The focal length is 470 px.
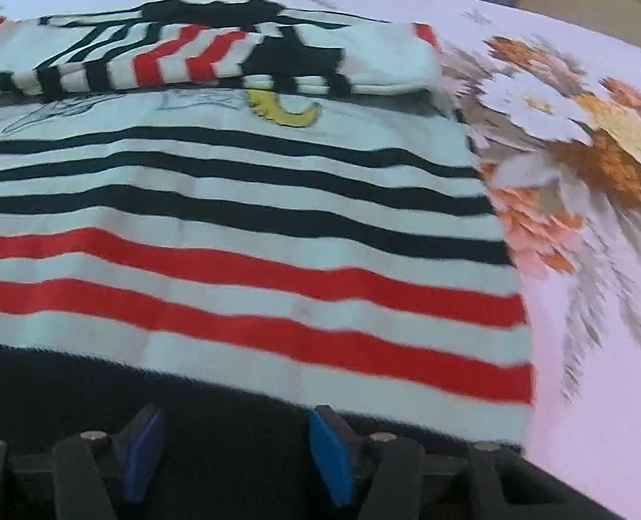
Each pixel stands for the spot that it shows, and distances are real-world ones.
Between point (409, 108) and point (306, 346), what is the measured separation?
0.705 feet

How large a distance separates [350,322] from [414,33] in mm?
358

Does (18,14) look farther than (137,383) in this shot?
Yes

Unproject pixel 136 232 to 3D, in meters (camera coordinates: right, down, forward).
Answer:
(-0.083, -0.014, 0.205)

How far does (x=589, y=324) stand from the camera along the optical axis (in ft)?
0.702

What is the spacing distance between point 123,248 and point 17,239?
0.059 meters

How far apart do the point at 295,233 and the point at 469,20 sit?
509 millimetres

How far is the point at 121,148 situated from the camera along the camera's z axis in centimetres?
25.5

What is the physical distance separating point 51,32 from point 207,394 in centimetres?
43.2

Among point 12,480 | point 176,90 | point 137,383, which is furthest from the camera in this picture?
point 176,90

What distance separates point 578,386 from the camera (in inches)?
7.36

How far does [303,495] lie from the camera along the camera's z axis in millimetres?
136

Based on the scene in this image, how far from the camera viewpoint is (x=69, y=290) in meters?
0.177

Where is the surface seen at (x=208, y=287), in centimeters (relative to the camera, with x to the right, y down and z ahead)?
(-4.6, 1.1, 19.1)

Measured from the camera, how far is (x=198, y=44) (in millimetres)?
350

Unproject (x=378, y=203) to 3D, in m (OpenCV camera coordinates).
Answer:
(0.031, -0.029, 0.247)

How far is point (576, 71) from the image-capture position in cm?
49.4

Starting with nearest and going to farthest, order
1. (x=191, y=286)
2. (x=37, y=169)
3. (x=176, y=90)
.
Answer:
(x=191, y=286) < (x=37, y=169) < (x=176, y=90)

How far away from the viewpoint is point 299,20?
0.456m

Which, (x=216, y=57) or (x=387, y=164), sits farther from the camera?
(x=216, y=57)

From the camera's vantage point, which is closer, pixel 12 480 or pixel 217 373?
pixel 12 480

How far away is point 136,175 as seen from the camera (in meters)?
0.233

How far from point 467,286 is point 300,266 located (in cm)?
7.7
